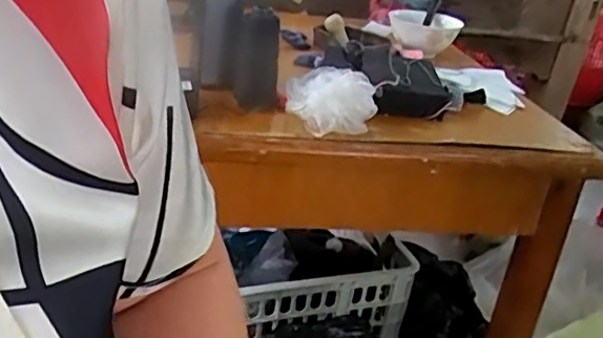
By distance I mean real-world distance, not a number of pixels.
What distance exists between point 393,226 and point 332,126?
0.440ft

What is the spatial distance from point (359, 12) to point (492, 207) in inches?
24.95

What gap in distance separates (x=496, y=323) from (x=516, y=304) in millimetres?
43

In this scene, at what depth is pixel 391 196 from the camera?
675 mm

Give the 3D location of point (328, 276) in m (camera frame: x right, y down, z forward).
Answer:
(0.042, 0.170, 0.976)

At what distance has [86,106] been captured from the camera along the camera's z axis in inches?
8.60

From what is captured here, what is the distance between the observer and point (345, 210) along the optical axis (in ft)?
2.254

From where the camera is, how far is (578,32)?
4.816ft

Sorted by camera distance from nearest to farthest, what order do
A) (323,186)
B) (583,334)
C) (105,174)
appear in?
(105,174), (323,186), (583,334)

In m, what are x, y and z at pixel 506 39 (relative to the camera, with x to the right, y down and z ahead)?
(0.457, -0.289, 1.376)

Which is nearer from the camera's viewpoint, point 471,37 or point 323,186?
point 323,186

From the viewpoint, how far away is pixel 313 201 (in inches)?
27.19

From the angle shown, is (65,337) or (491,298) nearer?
(65,337)

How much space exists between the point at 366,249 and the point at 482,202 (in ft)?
1.534

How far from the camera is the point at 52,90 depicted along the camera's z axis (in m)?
0.214

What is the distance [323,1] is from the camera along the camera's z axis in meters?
1.238

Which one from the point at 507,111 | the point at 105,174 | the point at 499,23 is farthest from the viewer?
the point at 499,23

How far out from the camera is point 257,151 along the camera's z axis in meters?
0.650

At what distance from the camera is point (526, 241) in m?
0.797

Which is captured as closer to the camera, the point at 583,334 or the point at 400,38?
the point at 400,38

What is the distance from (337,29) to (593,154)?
35.3 cm

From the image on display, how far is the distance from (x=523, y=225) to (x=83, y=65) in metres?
0.643

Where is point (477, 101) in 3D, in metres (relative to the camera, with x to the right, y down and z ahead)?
(0.238, -0.091, 0.834)
